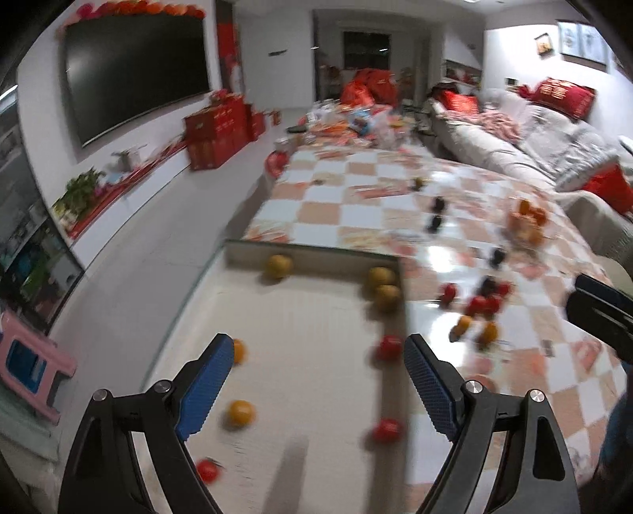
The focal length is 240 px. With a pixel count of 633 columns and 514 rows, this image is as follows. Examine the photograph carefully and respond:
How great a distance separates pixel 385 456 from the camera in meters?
0.138

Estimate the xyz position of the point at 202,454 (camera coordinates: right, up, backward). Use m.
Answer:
(-0.091, -0.144, -0.134)

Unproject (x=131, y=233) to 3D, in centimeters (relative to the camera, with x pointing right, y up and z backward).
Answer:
(-128.0, 25.0, -128.8)

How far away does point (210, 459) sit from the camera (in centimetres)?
13.2

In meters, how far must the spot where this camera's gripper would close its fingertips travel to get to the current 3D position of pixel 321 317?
0.103

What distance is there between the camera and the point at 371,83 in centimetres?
198.5

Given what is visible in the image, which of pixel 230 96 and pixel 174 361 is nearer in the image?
pixel 174 361

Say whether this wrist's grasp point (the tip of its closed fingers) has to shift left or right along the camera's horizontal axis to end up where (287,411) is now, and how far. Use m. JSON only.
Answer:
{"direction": "left", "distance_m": 0.024}

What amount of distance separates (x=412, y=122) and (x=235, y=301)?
9.640ft

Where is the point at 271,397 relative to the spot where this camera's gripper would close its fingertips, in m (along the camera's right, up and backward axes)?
(-0.038, -0.067, -0.044)

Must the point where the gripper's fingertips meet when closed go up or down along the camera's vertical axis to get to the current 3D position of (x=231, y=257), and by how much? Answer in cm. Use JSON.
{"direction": "up", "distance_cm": 5.0}

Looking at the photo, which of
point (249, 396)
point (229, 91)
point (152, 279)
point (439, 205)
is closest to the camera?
point (249, 396)

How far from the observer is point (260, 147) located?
228.3 cm

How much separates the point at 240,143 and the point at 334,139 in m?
1.815

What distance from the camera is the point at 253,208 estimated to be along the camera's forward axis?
142.2cm

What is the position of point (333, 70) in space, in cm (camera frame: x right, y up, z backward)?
(32.0, 450.5, -414.0)

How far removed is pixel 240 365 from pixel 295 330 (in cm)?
6.1

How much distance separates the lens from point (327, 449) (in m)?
0.145

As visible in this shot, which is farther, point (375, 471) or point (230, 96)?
point (230, 96)

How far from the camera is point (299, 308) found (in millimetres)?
240

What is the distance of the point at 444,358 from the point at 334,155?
0.501 metres

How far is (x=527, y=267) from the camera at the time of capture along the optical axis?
0.277 metres

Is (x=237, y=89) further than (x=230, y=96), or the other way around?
(x=237, y=89)

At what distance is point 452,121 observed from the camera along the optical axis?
5.557 ft

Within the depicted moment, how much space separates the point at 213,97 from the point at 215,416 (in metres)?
3.273

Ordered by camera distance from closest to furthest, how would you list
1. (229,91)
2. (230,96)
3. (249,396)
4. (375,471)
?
(375,471) < (249,396) < (230,96) < (229,91)

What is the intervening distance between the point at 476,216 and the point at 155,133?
8.002 ft
